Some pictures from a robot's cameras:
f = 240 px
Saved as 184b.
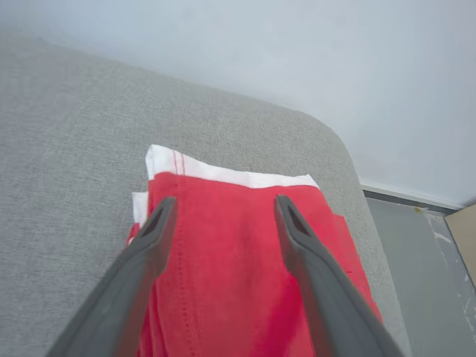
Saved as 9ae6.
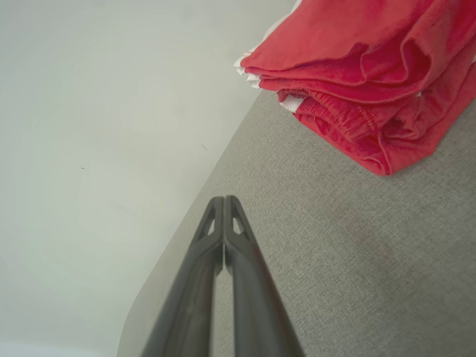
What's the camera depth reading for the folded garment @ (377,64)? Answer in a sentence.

That's 0.134 m.

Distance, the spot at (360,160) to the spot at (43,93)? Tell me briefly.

Just about 0.587 m.

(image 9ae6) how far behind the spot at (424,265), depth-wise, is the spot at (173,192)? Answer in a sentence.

It's 0.518 m deeper.

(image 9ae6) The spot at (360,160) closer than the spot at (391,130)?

no

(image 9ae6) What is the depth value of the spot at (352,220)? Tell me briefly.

Looks like 0.179 m.

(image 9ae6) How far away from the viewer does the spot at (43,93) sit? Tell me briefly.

About 0.483 m.

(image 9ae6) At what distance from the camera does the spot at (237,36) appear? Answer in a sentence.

It's about 0.519 m away.

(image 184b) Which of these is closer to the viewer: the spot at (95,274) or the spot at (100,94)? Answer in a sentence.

It looks like the spot at (95,274) is nearer.

